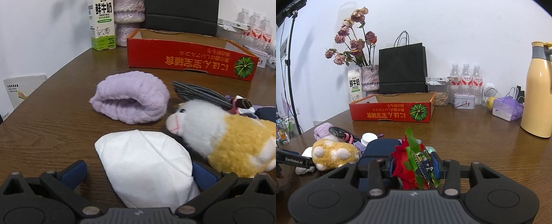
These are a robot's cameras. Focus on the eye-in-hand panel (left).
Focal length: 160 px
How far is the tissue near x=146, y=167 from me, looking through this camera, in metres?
About 0.125 m.
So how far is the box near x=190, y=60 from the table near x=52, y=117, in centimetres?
About 30.0 cm.
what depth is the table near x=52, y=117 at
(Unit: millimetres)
About 221 mm.
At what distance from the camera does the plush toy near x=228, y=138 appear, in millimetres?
About 111 mm.
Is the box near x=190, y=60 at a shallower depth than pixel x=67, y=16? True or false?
True.
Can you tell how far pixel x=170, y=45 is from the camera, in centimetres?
About 32.8 cm.
